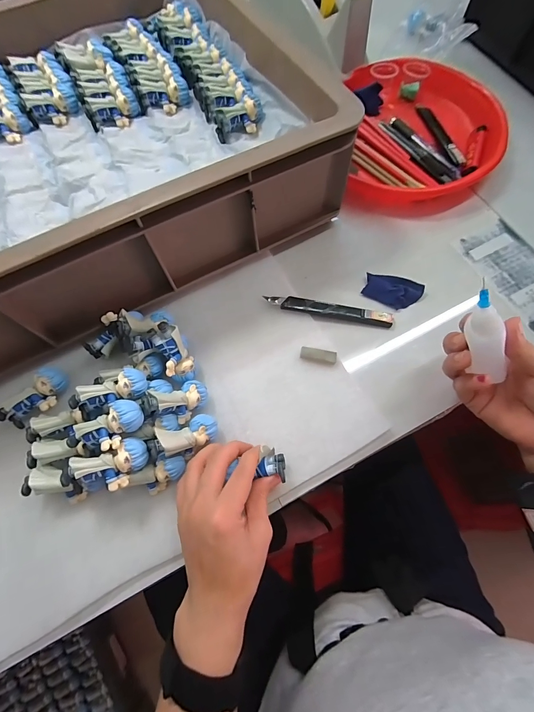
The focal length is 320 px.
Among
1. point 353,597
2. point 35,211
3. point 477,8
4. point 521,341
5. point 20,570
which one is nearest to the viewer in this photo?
point 521,341

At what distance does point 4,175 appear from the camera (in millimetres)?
360

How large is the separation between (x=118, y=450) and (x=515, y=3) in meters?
0.76

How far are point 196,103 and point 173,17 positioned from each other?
0.14 meters

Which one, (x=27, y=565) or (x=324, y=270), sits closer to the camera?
(x=27, y=565)

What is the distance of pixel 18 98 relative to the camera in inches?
14.95

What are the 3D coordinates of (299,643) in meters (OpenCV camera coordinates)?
(0.036, 0.312, 0.345)

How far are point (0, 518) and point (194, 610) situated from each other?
0.662 ft

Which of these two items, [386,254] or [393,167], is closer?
[386,254]

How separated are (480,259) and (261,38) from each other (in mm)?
350

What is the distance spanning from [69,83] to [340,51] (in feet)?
1.19

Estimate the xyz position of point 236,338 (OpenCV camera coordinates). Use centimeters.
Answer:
(-3.2, -1.9, 34.2)

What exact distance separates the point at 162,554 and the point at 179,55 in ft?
1.83

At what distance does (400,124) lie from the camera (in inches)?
17.04

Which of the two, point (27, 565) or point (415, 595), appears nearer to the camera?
point (27, 565)

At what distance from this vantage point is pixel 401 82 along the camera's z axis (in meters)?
0.46

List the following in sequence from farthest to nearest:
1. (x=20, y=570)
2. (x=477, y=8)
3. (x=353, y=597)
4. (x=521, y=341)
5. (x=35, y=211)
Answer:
(x=477, y=8) > (x=353, y=597) > (x=35, y=211) > (x=20, y=570) > (x=521, y=341)

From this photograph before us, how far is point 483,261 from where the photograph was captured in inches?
14.86

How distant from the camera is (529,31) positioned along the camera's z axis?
1.461ft

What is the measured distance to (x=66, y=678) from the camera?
30.71 inches

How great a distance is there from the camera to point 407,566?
0.45m

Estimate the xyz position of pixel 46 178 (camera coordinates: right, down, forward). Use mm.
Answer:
(-251, -202, 363)

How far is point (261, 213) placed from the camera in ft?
1.12
